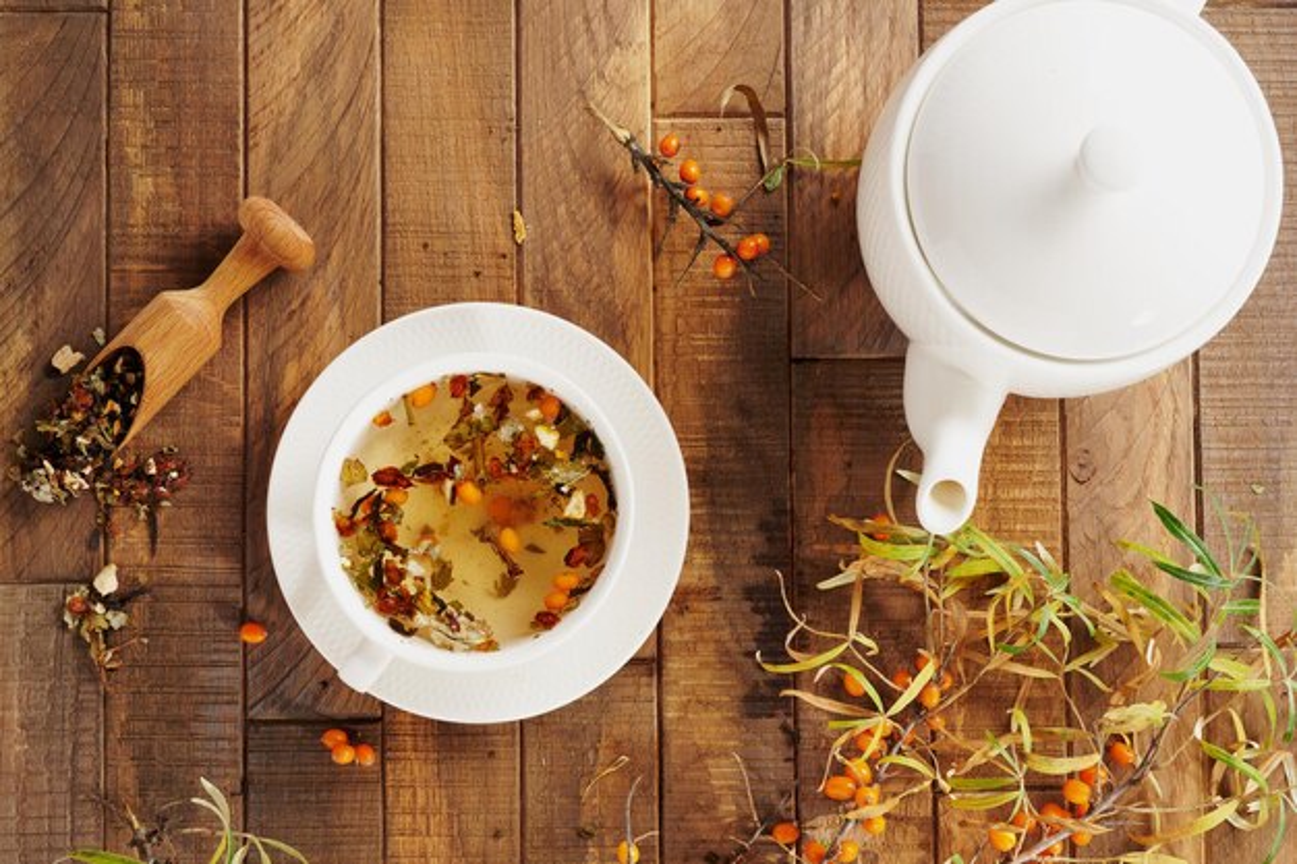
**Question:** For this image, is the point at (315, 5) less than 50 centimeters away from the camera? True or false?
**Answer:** False

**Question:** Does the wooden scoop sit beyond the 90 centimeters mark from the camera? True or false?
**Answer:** False

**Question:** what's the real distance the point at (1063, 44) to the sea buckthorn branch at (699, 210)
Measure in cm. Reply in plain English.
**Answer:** Roughly 17.7 centimeters.

